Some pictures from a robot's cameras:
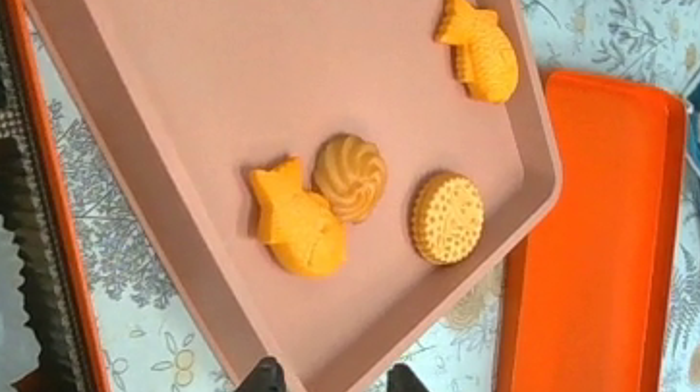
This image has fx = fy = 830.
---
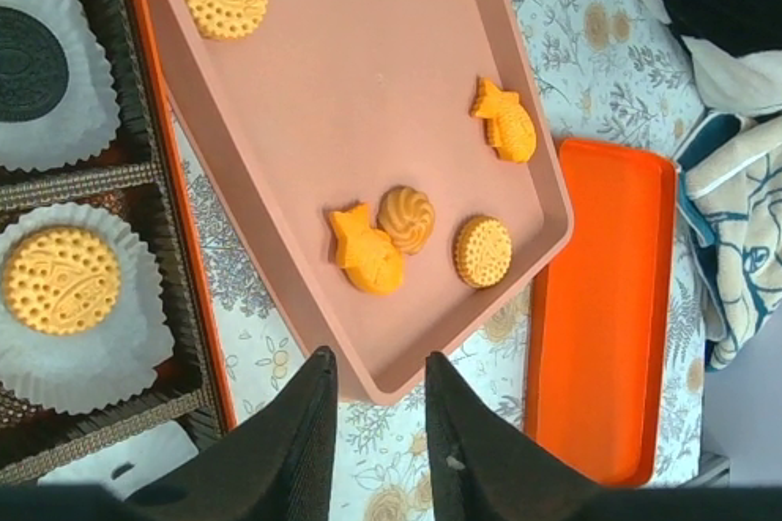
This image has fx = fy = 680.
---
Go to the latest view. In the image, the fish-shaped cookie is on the right.
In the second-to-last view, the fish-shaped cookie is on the right.
